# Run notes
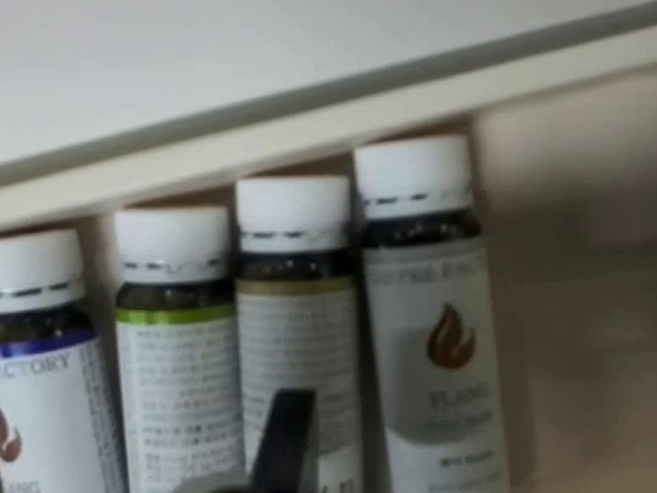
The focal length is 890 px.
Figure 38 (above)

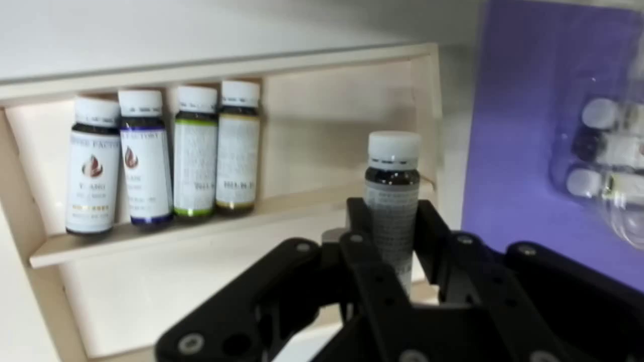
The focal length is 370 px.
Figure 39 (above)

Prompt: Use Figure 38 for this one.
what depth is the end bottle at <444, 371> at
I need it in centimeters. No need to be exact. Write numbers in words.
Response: Seventeen centimetres

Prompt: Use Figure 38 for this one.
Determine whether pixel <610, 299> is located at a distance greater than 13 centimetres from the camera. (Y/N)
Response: Y

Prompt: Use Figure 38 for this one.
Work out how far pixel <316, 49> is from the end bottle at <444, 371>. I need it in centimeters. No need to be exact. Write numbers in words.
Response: Seven centimetres

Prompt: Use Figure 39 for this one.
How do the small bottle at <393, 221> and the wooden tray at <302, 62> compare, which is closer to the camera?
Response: The small bottle

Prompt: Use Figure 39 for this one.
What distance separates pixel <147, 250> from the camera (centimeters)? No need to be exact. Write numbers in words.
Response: Twenty-four centimetres

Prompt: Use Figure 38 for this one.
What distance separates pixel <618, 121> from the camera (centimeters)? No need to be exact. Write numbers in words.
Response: Eighteen centimetres

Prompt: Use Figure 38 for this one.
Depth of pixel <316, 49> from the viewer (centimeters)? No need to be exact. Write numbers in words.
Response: Nineteen centimetres

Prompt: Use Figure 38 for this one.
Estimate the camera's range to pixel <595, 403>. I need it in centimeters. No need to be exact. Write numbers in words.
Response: Nineteen centimetres

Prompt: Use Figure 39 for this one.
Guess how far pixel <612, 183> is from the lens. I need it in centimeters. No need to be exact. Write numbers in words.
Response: Twenty-eight centimetres

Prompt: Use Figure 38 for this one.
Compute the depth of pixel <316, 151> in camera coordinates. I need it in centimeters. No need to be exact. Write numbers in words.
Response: Eighteen centimetres

